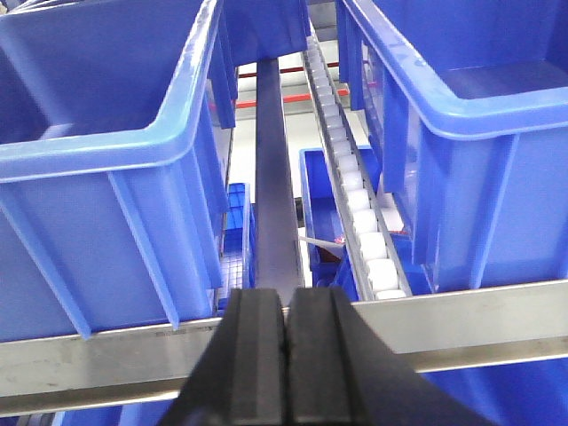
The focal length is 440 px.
**Question:** How far into the scene is the surface at 493,314, counting from the camera?
**Answer:** 13 inches

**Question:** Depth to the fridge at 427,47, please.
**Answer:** can't see any fridge

**Question:** What distance is the rail at 497,320 from the camera at?
**Answer:** 13 inches

**Question:** I need to know if the surface at 469,19 is closer than 48 inches to the camera. Reply YES or NO.
**Answer:** YES

